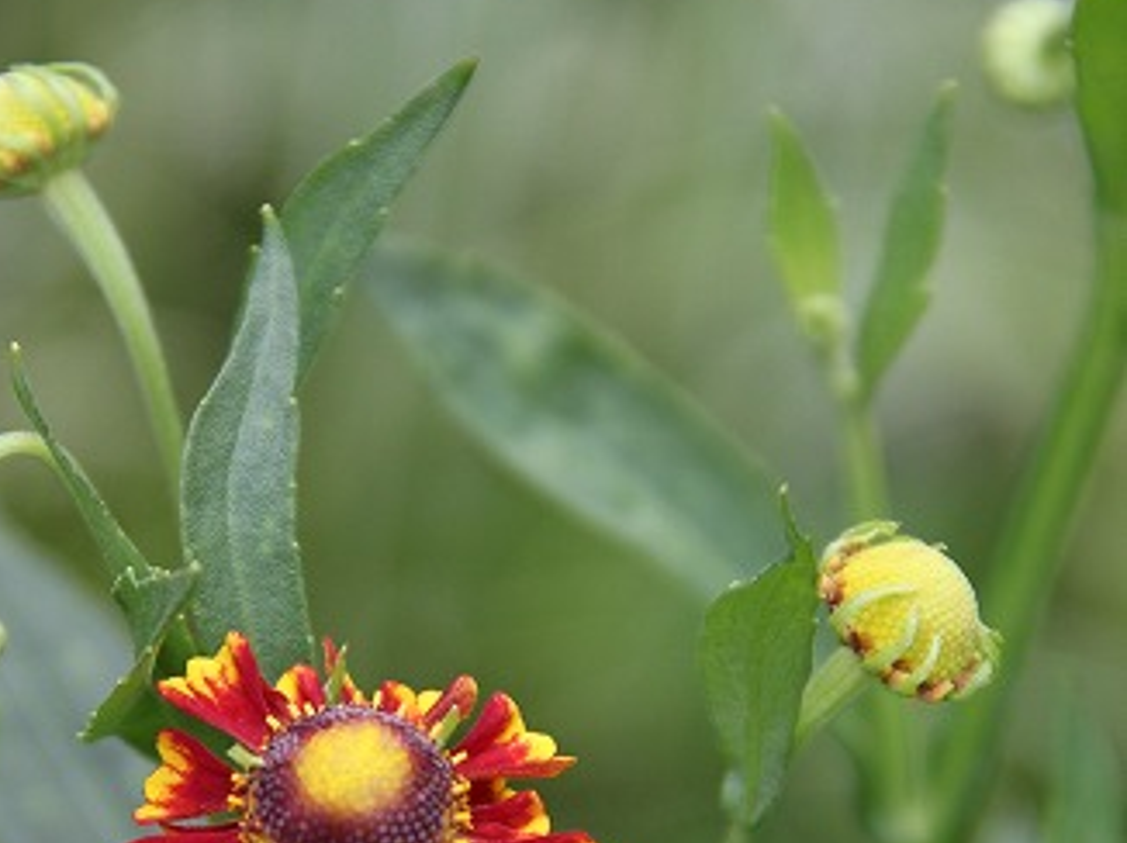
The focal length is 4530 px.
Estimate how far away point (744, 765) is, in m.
0.368
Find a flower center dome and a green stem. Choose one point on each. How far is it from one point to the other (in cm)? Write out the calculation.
Flower center dome: at (350, 810), depth ≈ 36.0 cm
Green stem: at (119, 302), depth ≈ 38.0 cm
Difference in the image plane ≈ 4.7 cm
Depth difference = 38.0 - 36.0 = 2.0 cm
Distance = sqrt(difference in the image plane^2 + depth difference^2) = sqrt(4.7^2 + 2.0^2) = 5.1 cm
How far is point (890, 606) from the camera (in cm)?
36.0
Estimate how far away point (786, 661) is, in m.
0.359
